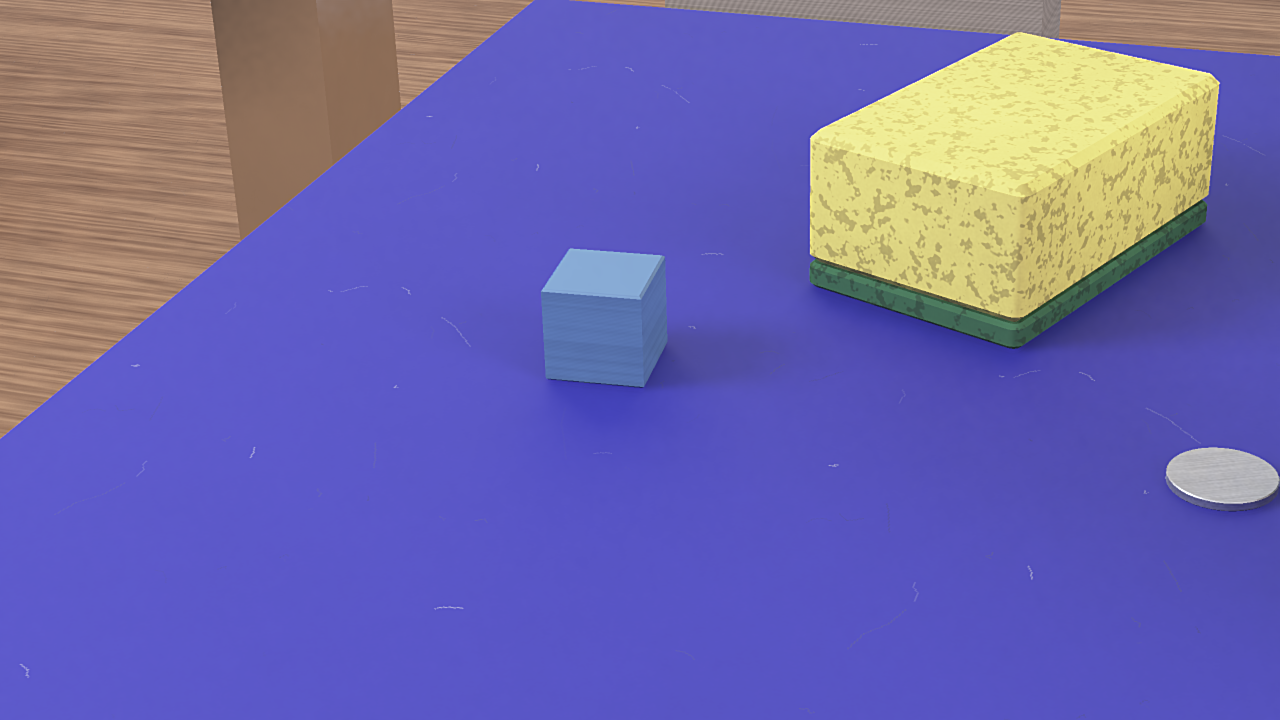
Prompt: Of the point at column 651, row 159 and the cube at pixel column 604, row 317, which is a longer way from the camera?
Response: the point at column 651, row 159

Prompt: Which would the camera see as farther away: the coin at pixel column 1222, row 479 or the point at column 858, row 164?
Response: the point at column 858, row 164

Prompt: Please report the distance between the lens and the sponge at pixel column 1011, row 185. [millimeters]
Response: 449 mm

Prompt: Camera distance of the point at column 542, row 384 (millimeters)?
Response: 456 mm

